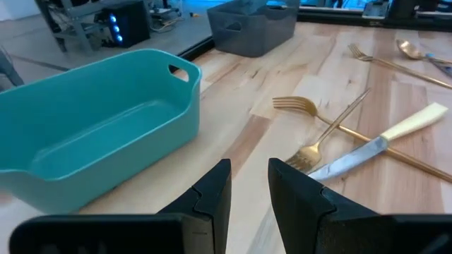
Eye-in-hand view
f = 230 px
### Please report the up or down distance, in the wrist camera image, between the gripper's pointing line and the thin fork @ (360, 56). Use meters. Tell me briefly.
0.039 m up in the wrist view.

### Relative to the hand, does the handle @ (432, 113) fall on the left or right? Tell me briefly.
For the handle @ (432, 113), it's right.

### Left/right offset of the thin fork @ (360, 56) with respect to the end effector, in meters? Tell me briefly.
About 0.243 m right.

